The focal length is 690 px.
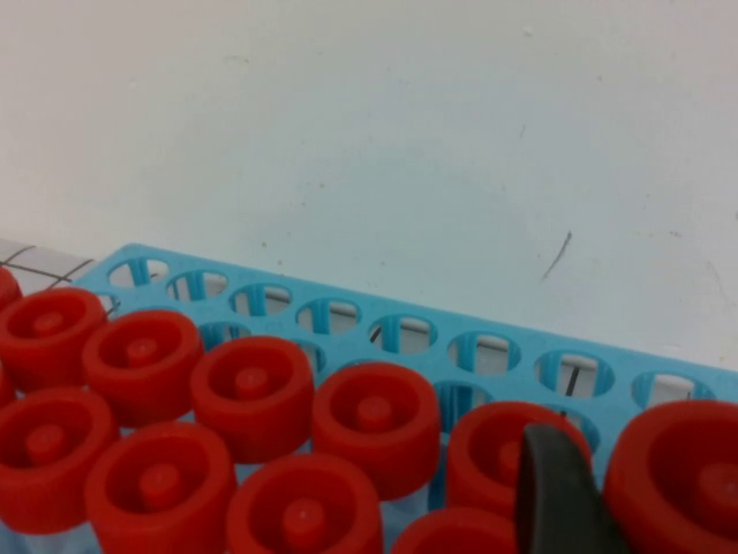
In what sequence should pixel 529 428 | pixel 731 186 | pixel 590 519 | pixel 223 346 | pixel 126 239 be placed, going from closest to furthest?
pixel 590 519, pixel 529 428, pixel 223 346, pixel 731 186, pixel 126 239

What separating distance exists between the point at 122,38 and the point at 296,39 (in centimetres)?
9.6

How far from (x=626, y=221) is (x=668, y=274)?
2.9cm

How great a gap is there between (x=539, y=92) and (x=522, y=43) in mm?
20

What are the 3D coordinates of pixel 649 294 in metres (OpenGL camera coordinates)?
(0.124, -0.004, -0.301)

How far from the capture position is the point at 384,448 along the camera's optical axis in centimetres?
13.8

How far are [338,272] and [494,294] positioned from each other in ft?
0.270

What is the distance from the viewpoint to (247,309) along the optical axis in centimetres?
30.9

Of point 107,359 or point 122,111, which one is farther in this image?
point 122,111

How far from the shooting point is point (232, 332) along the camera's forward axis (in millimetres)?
288

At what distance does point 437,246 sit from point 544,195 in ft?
0.187

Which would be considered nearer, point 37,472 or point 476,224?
point 37,472

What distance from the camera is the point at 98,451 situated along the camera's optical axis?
0.151 meters

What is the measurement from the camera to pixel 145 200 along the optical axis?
39.1 cm

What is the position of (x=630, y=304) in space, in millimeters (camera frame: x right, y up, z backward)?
(118, -8, -307)

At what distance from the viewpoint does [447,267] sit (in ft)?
1.096

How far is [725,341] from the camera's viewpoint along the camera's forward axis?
29.9cm

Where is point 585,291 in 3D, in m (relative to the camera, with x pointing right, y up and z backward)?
(0.100, -0.002, -0.312)

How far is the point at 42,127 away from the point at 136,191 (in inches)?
2.52

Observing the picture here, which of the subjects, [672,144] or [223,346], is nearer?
[223,346]

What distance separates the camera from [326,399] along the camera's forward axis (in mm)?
151

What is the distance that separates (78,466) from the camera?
14.9 centimetres

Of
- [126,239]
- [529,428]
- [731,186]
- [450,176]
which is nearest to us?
[529,428]
